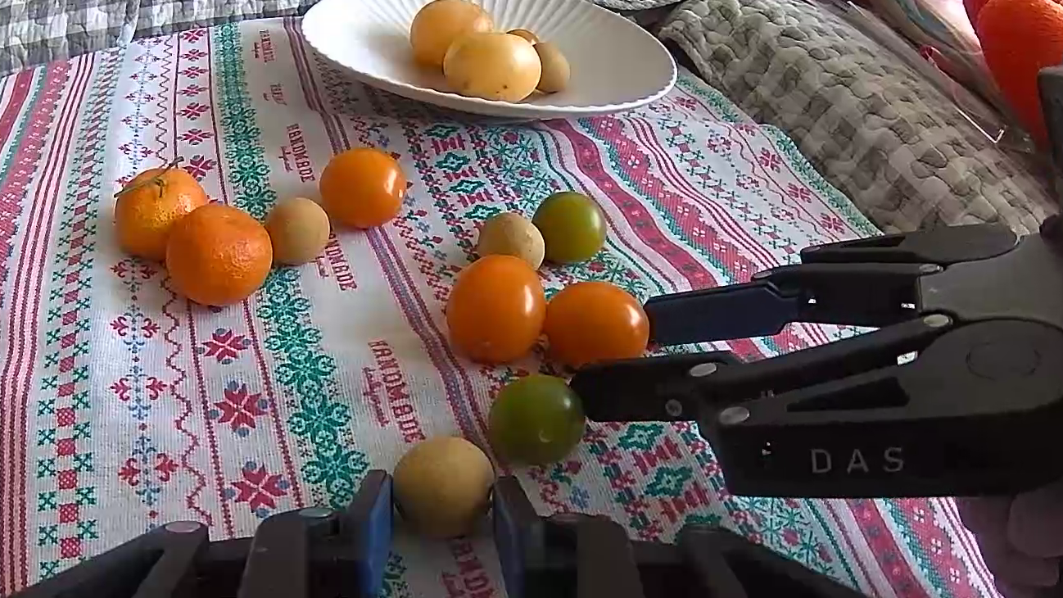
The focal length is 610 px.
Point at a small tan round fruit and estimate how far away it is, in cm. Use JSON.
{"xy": [443, 480], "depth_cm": 14.6}
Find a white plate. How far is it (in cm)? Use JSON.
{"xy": [621, 65], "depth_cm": 32.9}
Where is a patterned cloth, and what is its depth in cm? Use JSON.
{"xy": [15, 399], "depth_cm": 16.7}
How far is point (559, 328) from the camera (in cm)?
19.6
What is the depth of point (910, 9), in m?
0.418
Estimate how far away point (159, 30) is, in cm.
35.6
